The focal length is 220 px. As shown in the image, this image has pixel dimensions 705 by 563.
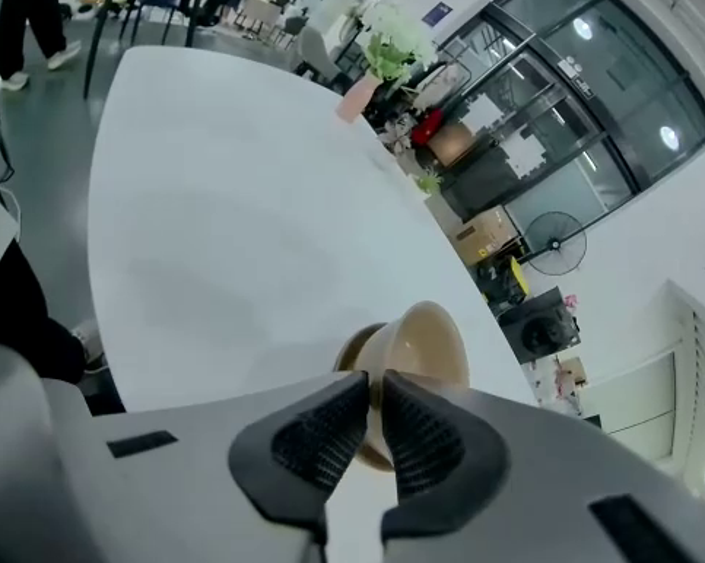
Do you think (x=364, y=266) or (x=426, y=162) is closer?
(x=364, y=266)

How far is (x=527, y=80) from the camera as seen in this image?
6.101 ft

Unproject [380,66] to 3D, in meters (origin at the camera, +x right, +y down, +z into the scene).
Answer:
(0.045, -0.429, 0.327)

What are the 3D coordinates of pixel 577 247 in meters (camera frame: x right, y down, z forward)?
(3.022, -0.416, 2.109)

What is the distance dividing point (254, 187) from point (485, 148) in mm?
3752

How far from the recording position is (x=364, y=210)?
359 millimetres

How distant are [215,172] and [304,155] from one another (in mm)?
158

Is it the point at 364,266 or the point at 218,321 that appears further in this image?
the point at 364,266

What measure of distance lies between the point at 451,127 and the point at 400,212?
3679 mm

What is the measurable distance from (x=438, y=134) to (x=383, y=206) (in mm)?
3747

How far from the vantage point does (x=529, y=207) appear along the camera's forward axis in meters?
2.59

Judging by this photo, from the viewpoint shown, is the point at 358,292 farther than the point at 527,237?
No

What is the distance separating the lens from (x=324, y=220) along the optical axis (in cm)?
29.5

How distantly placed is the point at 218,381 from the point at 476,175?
12.639 ft

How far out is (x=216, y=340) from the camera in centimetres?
17.2

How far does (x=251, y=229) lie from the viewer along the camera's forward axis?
22.8 cm

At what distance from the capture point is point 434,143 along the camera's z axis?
3156 millimetres

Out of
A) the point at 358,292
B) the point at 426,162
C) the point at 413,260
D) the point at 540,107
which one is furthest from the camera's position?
the point at 426,162

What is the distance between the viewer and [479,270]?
2922 millimetres

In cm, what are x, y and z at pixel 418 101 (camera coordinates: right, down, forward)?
(87.3, -253.1, 245.8)

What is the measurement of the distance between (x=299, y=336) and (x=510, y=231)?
3369 millimetres

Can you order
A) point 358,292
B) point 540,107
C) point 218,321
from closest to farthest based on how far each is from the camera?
1. point 218,321
2. point 358,292
3. point 540,107

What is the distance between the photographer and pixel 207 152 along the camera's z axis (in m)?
0.23
